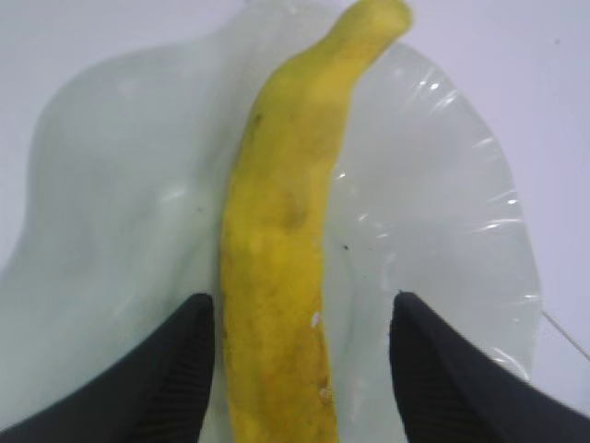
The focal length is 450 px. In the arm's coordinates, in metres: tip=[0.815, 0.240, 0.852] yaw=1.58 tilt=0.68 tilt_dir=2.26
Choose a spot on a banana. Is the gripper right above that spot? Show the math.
Banana: at (279, 387)
Where the gripper would land: (237, 303)
Offset right in the picture ≈ 0.013 m
Offset up in the picture ≈ -0.028 m
Picture right, in the arm's axes = (cos(yaw), sin(yaw)) = (cos(1.58), sin(1.58)) = (-0.009, 1.000)
Picture up, in the arm's axes = (-sin(yaw), cos(yaw)) = (-1.000, -0.009)
Move = offset right · picture right + offset up · picture up = 0.013 · (-0.009, 1.000) + (-0.028) · (-1.000, -0.009) = (0.028, 0.013) m
Target = tip + move = (0.815, 0.240) + (0.028, 0.013) = (0.843, 0.253) m
Distance to move = √(0.028² + 0.013²) = 0.031 m
Lined up (within 0.02 m)? 0.031 ≥ 0.02, so no
